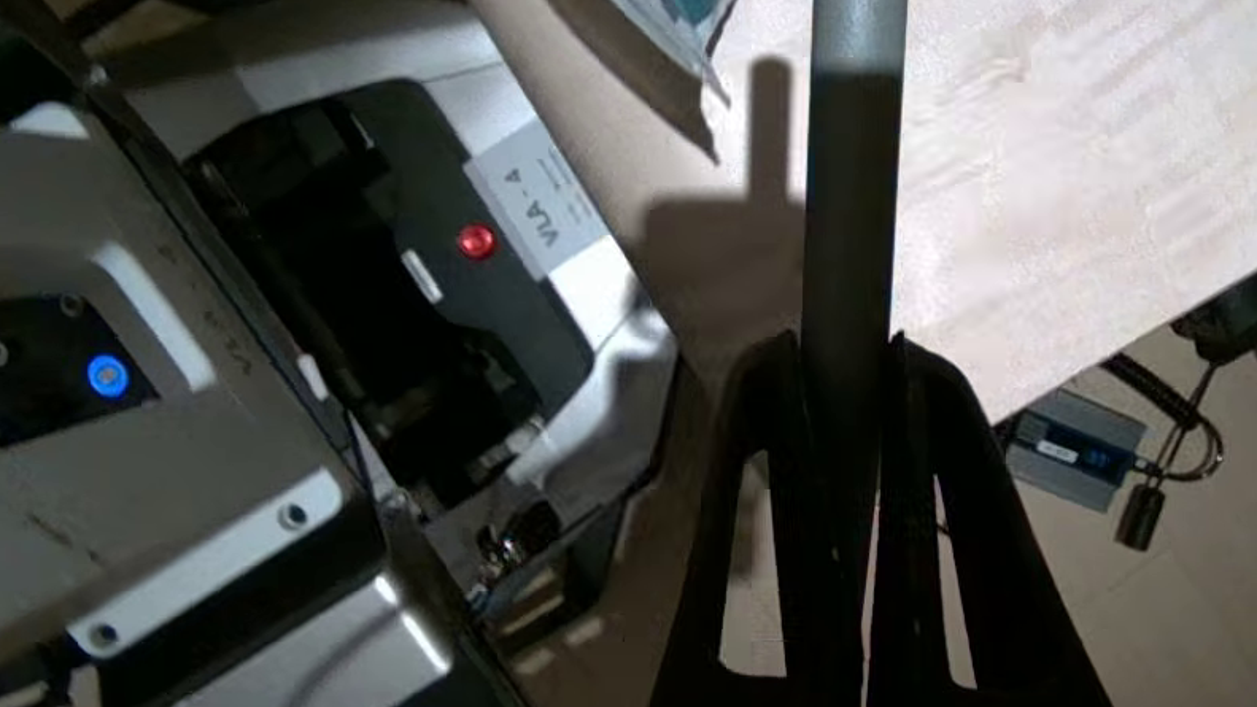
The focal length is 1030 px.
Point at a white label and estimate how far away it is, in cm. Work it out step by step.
Location: (522, 175)
Edge pixels: (500, 142), (571, 256)
Span in the image = √((571 - 500)² + (256 - 142)²) = 134 px
Actual span ≈ 9.7 cm
Distance = focal length × actual span / span in the image = 1030 × 9.7 / 134 = 74.6 cm
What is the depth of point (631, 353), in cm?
78.9
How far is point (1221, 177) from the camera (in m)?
0.281
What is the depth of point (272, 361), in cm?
43.5
